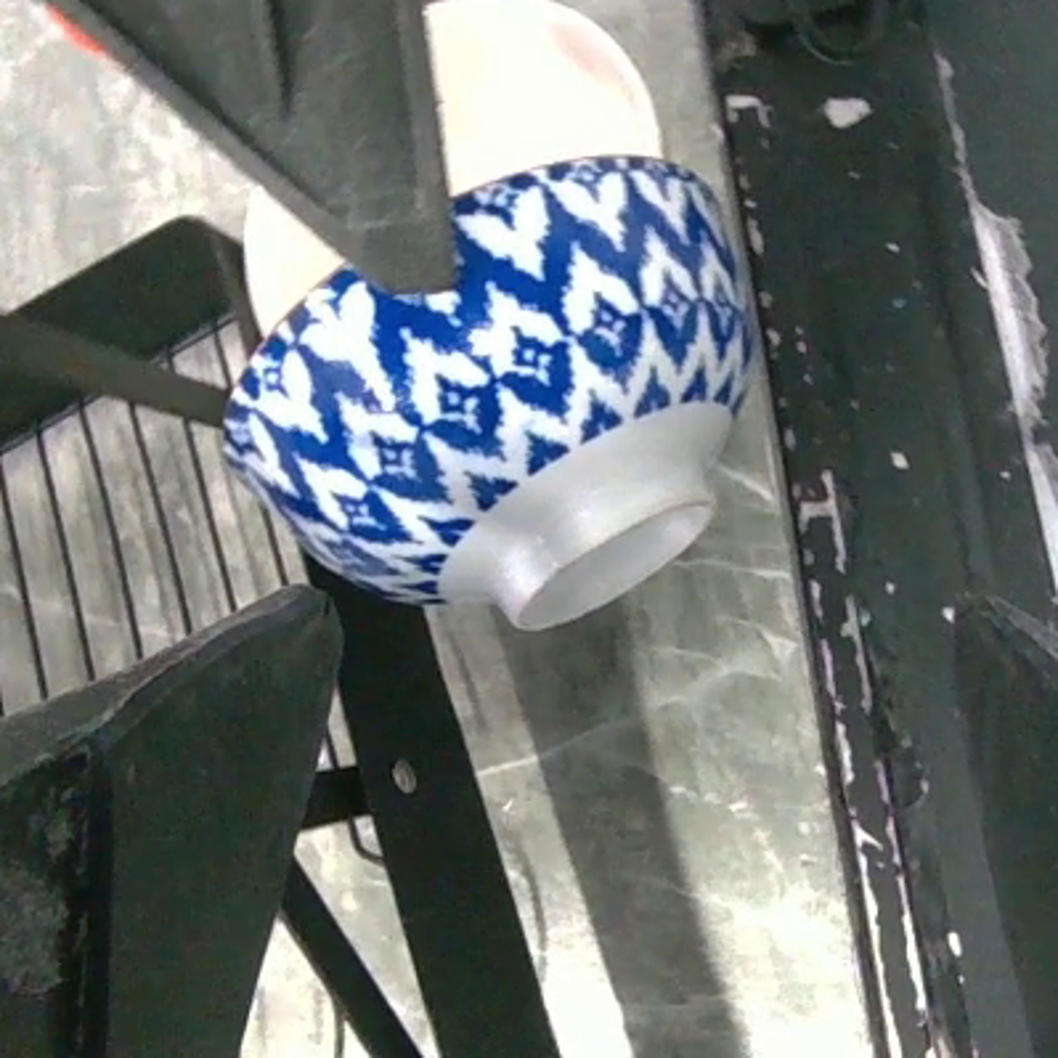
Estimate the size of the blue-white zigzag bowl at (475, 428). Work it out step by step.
True size ≈ 10.2 cm
Edge pixels: (305, 545), (738, 268)
Size in pixels = sqrt((738 - 305)^2 + (545 - 268)^2) = 514 px
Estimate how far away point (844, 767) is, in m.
0.288
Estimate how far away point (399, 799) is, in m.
0.261
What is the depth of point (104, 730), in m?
0.094
